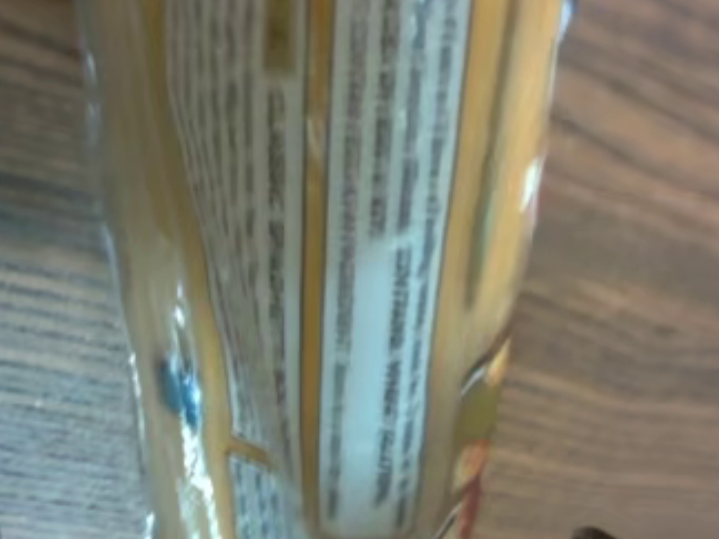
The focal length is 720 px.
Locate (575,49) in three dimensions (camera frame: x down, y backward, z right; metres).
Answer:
(-0.039, -0.136, 0.038)

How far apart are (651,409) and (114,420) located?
0.124 meters

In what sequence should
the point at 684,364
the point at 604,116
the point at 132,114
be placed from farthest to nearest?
the point at 684,364 > the point at 604,116 > the point at 132,114

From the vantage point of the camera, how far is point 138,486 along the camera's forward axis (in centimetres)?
14.6

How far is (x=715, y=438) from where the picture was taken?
0.188 metres

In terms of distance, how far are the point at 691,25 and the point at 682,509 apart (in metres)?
0.123

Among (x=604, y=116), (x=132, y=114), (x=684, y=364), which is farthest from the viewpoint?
(x=684, y=364)

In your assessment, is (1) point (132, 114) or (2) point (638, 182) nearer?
(1) point (132, 114)

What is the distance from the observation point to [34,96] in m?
0.112

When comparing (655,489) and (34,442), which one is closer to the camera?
(34,442)

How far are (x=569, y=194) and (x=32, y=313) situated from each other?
105mm

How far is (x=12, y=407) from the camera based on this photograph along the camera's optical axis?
131 millimetres

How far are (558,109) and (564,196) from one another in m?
0.017

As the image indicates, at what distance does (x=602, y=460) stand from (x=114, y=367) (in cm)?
11.9

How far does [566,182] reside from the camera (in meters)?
0.147

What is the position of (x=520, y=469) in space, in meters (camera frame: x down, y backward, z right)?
(0.047, -0.173, 0.038)

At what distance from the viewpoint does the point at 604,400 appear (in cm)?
17.2

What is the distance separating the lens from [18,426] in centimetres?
13.3

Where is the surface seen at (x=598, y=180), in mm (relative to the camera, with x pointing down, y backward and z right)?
(-17, -148, 46)

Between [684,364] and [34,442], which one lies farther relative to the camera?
[684,364]

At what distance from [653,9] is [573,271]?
0.167ft

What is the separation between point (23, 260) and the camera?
121 millimetres

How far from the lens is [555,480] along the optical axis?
0.178 metres
